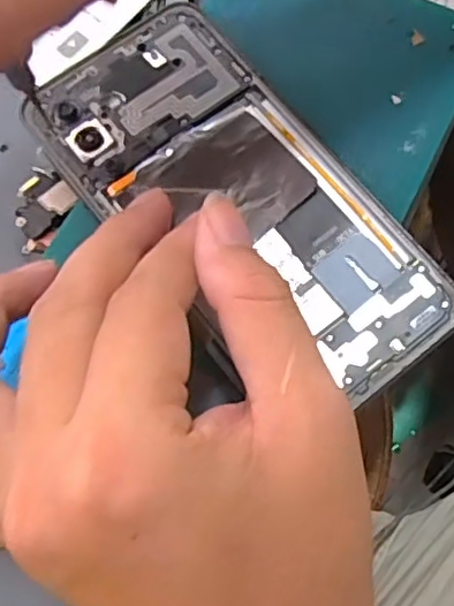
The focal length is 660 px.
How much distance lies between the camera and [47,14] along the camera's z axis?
176mm

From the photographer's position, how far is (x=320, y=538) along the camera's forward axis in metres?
0.157

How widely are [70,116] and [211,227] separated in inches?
3.60

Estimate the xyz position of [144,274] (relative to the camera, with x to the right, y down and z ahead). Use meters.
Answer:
(-0.021, -0.007, 0.186)

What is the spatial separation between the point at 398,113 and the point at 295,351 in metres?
0.117

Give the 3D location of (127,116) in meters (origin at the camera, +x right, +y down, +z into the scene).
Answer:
(-0.033, -0.065, 0.251)

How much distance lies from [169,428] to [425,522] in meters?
0.353

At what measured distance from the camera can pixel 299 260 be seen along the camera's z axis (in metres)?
0.222

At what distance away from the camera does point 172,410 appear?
0.159 metres

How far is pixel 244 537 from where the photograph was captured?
152 mm

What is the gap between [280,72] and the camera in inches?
9.87

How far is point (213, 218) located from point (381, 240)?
0.061 meters

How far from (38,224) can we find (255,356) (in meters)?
0.123

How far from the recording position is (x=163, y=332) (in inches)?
6.79

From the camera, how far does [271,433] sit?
0.164 meters

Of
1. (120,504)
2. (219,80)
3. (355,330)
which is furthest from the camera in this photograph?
(219,80)

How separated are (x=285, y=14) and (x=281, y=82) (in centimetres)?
3.0

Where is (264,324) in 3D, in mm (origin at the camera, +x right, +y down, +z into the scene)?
(11, 6, 176)

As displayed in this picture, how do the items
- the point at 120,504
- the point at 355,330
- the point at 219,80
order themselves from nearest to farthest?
the point at 120,504
the point at 355,330
the point at 219,80

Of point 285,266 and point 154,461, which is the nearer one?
point 154,461

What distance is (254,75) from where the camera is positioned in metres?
0.248

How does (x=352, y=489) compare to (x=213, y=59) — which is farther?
(x=213, y=59)

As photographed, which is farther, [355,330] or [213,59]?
[213,59]
